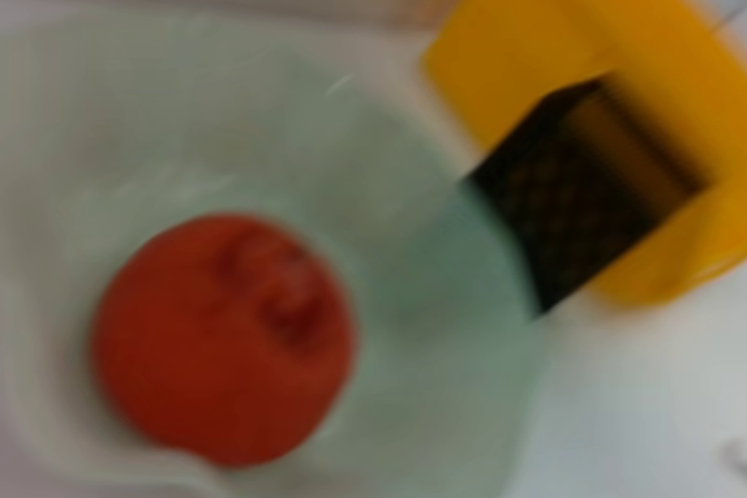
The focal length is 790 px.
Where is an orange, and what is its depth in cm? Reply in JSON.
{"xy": [222, 334], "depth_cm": 24.6}
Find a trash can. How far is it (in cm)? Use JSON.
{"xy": [678, 73], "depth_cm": 51.9}
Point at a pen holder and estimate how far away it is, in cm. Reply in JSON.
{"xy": [580, 204], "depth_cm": 35.5}
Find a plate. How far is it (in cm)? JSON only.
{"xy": [430, 282], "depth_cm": 34.9}
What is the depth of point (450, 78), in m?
0.48
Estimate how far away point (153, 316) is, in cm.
24.5
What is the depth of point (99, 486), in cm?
25.4
